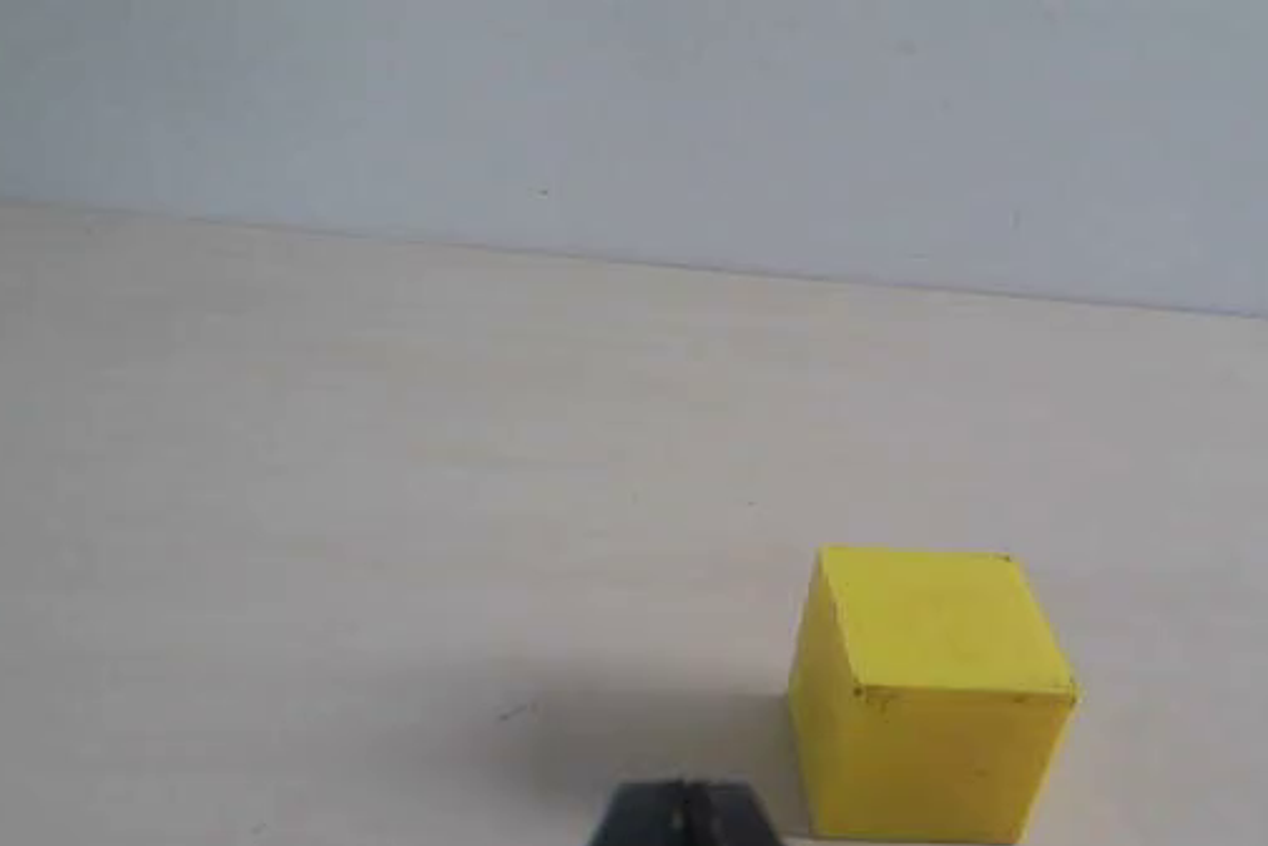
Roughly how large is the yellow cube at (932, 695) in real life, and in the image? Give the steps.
Physical size ≈ 8.3 cm
Endpoints: (925, 841), (940, 553)
Size in pixels = √((940 − 925)² + (841 − 553)²) = 288 px
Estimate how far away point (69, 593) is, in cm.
40.2
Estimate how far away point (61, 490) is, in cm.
44.7
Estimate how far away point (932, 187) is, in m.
0.660
